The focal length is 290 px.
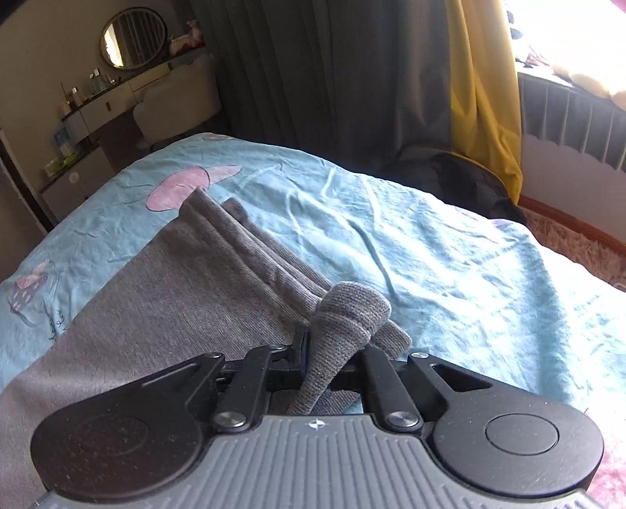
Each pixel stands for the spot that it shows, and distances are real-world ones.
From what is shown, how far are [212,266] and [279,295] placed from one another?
0.205 feet

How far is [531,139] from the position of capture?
24.84 inches

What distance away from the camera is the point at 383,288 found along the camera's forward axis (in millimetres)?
185

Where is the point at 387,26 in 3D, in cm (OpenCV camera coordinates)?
(18.3, -62.8, 55.9)

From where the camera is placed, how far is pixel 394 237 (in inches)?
8.79

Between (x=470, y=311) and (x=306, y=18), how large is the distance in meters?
1.014

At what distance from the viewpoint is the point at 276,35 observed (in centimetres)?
84.7

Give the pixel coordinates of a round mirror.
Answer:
(133, 39)

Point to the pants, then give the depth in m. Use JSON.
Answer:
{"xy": [176, 294], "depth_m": 0.207}

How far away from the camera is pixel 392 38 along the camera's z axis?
0.580 meters

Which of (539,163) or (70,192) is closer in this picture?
(539,163)

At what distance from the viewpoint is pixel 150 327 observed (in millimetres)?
191

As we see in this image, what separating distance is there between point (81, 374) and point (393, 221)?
300mm

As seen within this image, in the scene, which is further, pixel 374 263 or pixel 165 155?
pixel 165 155

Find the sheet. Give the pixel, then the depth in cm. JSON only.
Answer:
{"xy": [430, 266], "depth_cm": 19.3}

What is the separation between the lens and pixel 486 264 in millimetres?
191

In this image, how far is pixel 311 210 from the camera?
0.267 metres

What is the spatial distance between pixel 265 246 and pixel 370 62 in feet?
2.440

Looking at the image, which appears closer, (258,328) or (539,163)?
(258,328)

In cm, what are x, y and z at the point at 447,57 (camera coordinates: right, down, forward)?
(32.8, -52.9, 55.0)
